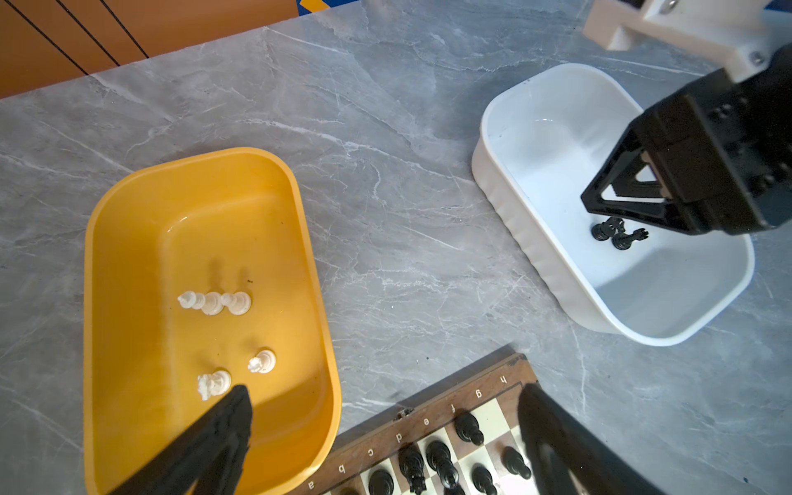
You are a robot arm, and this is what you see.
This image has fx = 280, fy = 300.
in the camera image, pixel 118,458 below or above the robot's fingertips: below
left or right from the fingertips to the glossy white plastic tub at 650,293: right
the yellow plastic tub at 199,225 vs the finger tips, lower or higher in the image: higher
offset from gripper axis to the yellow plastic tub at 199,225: left: 0.187 m, then down: 0.025 m
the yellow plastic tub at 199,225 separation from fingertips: 0.276 m
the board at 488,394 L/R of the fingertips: right
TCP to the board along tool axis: 0.100 m
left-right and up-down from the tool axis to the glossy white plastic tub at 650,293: right: 0.278 m, then down: 0.086 m
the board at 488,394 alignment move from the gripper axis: right: 0.091 m, then down: 0.133 m
